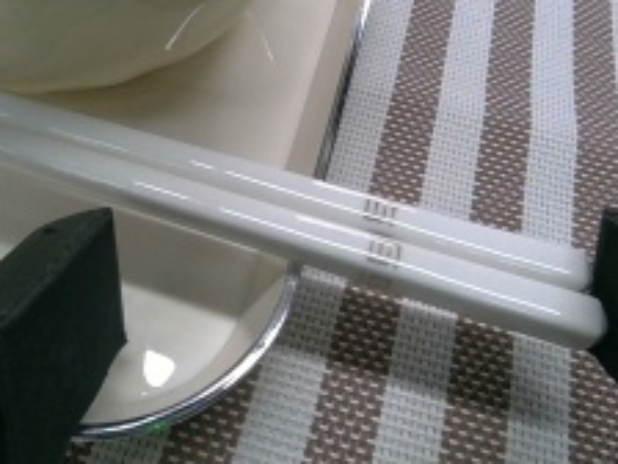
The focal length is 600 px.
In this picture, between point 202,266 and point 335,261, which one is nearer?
point 335,261

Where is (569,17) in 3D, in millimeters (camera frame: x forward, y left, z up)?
(166, -73, 60)

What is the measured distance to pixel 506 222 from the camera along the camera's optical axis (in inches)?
5.10

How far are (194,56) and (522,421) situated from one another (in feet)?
0.343

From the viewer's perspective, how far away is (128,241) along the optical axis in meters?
0.115

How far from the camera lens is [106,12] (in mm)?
92

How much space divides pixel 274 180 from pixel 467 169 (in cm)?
6.2

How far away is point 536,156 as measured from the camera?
13.8cm

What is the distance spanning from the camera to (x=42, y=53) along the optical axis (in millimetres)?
98

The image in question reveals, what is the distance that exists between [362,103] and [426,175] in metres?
0.024

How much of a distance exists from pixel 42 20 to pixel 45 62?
0.012m

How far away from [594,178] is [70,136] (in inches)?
4.40

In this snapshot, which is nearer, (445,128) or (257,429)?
(257,429)

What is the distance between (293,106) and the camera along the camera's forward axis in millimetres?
136

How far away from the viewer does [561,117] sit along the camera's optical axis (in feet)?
0.474

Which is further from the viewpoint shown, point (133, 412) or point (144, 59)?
point (144, 59)

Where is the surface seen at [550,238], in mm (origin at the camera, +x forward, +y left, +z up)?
(128, -51, -1)

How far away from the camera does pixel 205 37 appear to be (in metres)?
0.118

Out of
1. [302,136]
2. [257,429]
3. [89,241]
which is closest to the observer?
[89,241]

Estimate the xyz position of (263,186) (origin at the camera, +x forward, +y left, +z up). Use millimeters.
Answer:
(88, 7, 7)

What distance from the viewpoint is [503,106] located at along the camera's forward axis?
14.5 cm

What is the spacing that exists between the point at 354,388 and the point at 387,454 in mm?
12

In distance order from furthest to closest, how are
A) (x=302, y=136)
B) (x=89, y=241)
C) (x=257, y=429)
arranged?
(x=302, y=136), (x=257, y=429), (x=89, y=241)
